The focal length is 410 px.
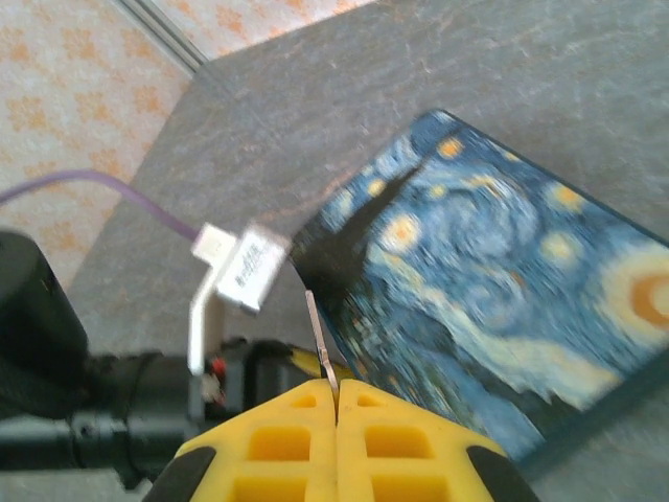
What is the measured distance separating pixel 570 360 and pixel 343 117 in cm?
33.7

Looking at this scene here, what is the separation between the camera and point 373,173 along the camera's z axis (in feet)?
0.811

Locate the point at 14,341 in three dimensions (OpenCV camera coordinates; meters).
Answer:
(-0.117, 0.034, 0.146)

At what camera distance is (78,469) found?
0.188 meters

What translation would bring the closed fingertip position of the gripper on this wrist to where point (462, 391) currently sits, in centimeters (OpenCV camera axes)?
(4.9, 2.2, 6.8)

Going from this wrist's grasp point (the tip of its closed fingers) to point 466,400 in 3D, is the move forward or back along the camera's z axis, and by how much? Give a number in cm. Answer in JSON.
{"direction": "forward", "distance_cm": 6.6}

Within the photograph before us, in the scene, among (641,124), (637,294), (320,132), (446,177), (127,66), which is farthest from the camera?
(127,66)

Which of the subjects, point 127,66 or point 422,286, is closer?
point 422,286

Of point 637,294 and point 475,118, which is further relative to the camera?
point 475,118

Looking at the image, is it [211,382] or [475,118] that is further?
[475,118]

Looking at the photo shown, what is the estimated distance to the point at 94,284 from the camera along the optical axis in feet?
1.860

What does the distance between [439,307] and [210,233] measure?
129 millimetres

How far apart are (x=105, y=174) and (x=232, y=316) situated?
46.2 cm

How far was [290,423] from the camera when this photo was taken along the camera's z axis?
0.072 meters

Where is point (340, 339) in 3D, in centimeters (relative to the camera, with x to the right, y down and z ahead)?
(0.1, 4.6, 20.6)

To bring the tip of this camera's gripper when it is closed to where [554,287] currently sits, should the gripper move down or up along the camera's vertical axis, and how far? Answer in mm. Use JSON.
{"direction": "up", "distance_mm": 20}

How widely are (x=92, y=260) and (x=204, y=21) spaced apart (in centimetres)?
43.9

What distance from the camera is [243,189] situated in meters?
0.465

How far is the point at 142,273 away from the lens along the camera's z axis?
1.655ft

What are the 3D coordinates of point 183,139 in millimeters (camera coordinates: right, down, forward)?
(-240, -167, 630)

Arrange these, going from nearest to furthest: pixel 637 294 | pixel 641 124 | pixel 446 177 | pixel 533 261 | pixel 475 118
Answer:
pixel 637 294
pixel 533 261
pixel 446 177
pixel 641 124
pixel 475 118

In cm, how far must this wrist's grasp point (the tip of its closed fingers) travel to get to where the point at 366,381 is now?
9.8

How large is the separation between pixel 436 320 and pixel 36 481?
484 millimetres

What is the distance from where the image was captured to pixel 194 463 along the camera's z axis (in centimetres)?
6.0

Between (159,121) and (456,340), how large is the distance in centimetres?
75.0

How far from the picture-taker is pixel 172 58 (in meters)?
0.760

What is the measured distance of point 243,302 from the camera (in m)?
0.197
